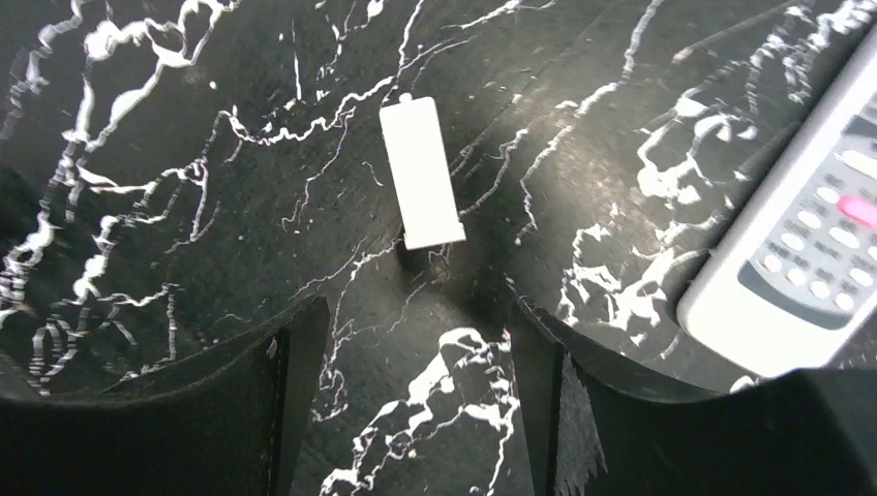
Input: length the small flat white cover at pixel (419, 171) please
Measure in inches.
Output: ~2.5 in.
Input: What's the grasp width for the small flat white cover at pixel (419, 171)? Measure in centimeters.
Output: ~2.4 cm.
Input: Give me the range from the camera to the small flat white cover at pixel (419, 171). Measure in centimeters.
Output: ~19.3 cm.
